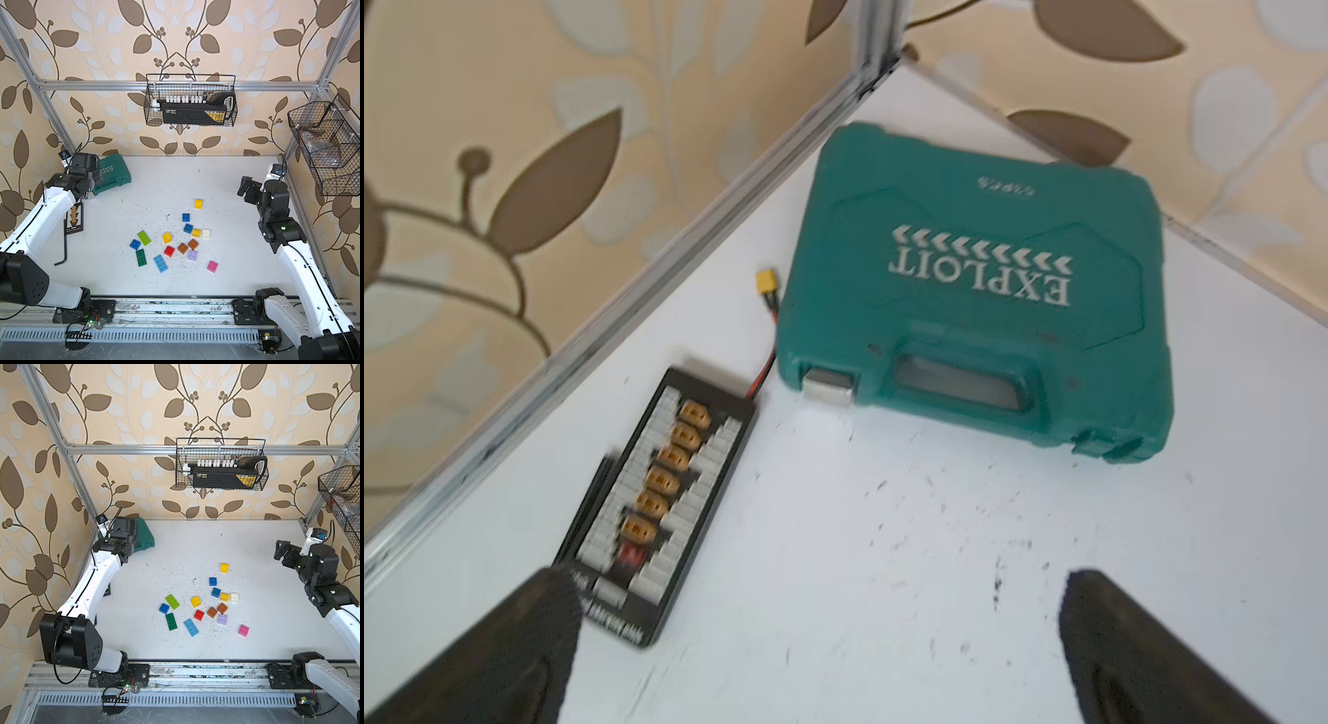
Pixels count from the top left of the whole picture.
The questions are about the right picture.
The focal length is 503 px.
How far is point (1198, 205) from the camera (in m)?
0.418
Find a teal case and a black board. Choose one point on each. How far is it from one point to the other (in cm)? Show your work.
Teal case: pixel (975, 281), depth ~ 32.3 cm
Black board: pixel (661, 484), depth ~ 30.9 cm
Gap in the image plane ~ 22.9 cm
Depth gap = 32.3 - 30.9 = 1.4 cm
Total distance = sqrt(gap in the image plane**2 + depth gap**2) = sqrt(22.9**2 + 1.4**2) = 22.9 cm
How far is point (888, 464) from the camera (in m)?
0.331
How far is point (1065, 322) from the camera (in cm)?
31.1
